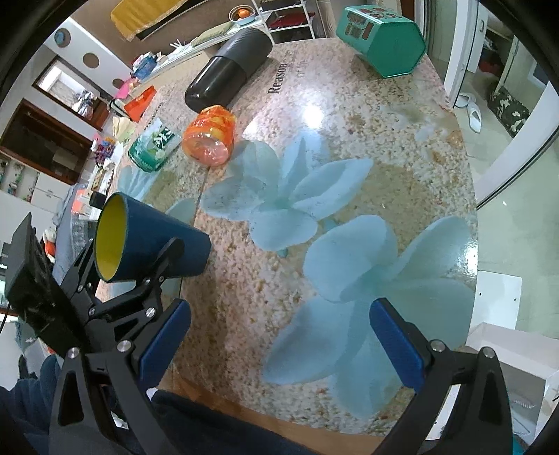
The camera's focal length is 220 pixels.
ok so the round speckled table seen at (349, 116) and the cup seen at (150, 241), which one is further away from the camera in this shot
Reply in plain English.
The round speckled table is deeper.

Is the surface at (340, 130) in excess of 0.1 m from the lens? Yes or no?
yes

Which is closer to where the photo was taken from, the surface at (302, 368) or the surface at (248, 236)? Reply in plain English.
Pretty sure it's the surface at (302, 368).

